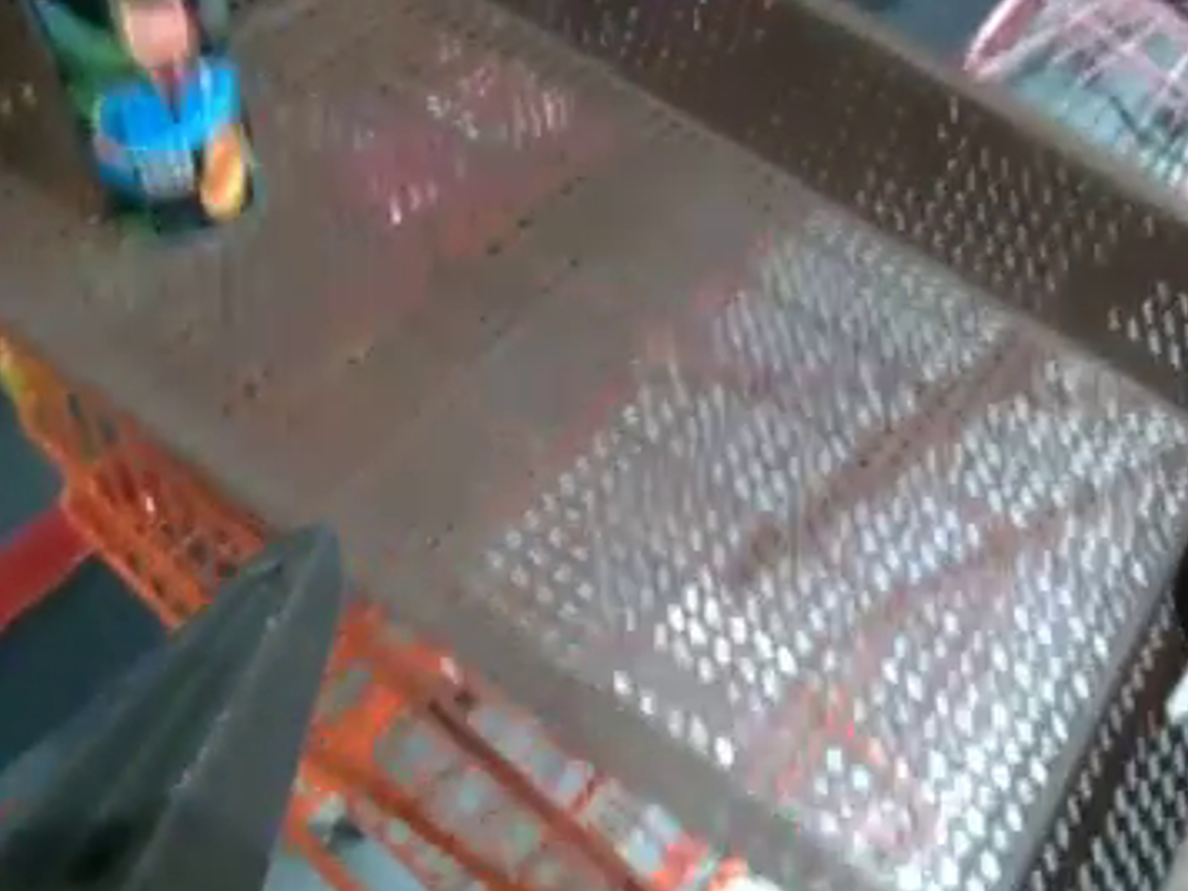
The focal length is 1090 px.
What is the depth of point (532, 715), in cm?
29.4
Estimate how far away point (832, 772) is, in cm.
40.4
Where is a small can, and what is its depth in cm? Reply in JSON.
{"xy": [135, 41], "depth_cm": 36.2}
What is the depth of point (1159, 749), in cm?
36.5
